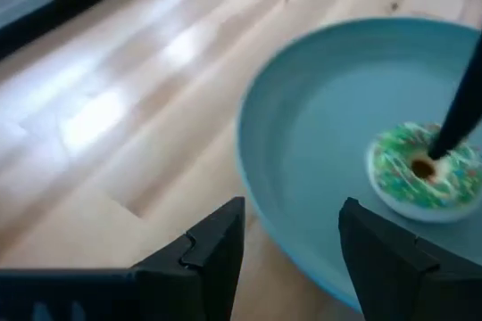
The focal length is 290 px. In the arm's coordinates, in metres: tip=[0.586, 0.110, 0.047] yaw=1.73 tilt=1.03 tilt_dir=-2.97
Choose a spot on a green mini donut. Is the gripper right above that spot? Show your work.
Green mini donut: at (432, 190)
Where the gripper would land: (295, 231)
Gap right in the image ≈ 0.057 m
Gap up in the image ≈ 0.013 m
Image right, in the arm's axes = (cos(yaw), sin(yaw)) = (cos(1.73), sin(1.73)) = (-0.159, 0.987)
Image up, in the arm's axes = (-sin(yaw), cos(yaw)) = (-0.987, -0.159)
Move = gap right × image right + gap up × image up = 0.057 × (-0.159, 0.987) + 0.013 × (-0.987, -0.159) = (-0.022, 0.054) m
Goal = tip + move = (0.586, 0.110) + (-0.022, 0.054) = (0.564, 0.164) m
Distance to move = √((-0.022)² + 0.054²) = 0.058 m
Lined up (within 0.02 m)? 0.058 ≥ 0.02, so no
